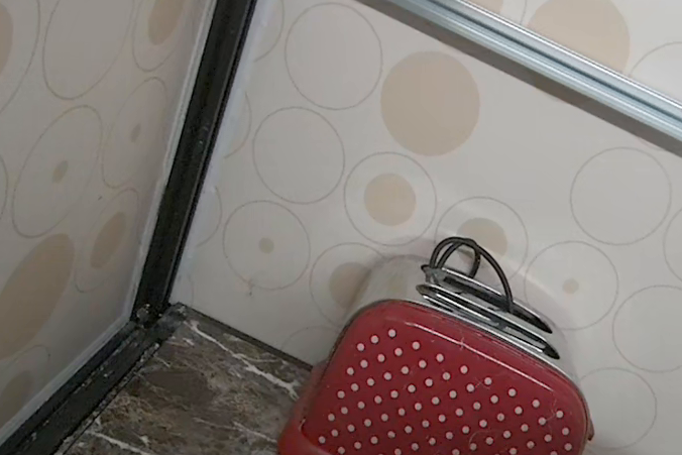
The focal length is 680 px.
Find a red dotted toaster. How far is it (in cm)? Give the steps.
Pixel: (442, 425)
Endpoints: (341, 334), (580, 452)
Size in pixels = √((580 − 341)² + (452 − 334)²) = 267 px
Actual size ≈ 24.1 cm
Depth = focal length × actual size ÷ size in pixels = 680 × 24.1 ÷ 267 = 61.4 cm
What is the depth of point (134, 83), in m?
0.59
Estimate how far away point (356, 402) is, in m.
0.62
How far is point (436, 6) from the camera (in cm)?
66.0
